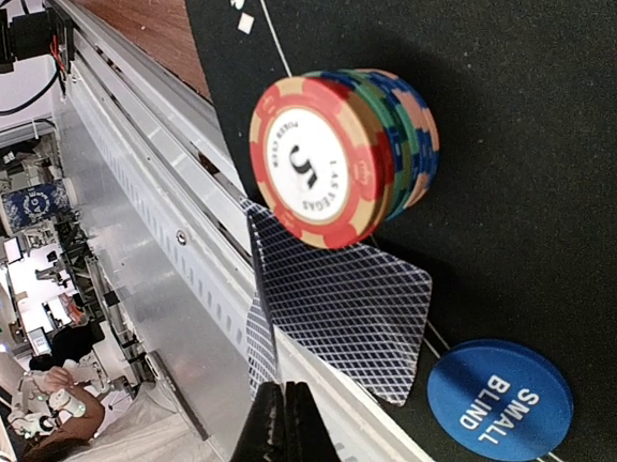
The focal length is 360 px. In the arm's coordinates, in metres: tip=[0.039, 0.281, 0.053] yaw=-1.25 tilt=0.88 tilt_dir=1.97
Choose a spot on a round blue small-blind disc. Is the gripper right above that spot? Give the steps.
Round blue small-blind disc: pixel (499, 398)
Going straight down, the gripper lands at: (367, 335)
Offset right in the picture: about 0.047 m
Offset up in the picture: about 0.003 m
Picture right, in the arm's axes = (cos(yaw), sin(yaw)) = (cos(-1.25), sin(-1.25)) = (0.315, -0.949)
Picture up, in the arm's axes = (-sin(yaw), cos(yaw)) = (0.949, 0.315)
Move = offset right * picture right + offset up * picture up = 0.047 * (0.315, -0.949) + 0.003 * (0.949, 0.315) = (0.018, -0.044) m
Goal = tip + move = (0.039, 0.281) + (0.018, -0.044) = (0.057, 0.237) m
Distance to move = sqrt(0.018^2 + (-0.044)^2) = 0.048 m
Lined up (within 0.02 m)? 0.048 >= 0.02, so no
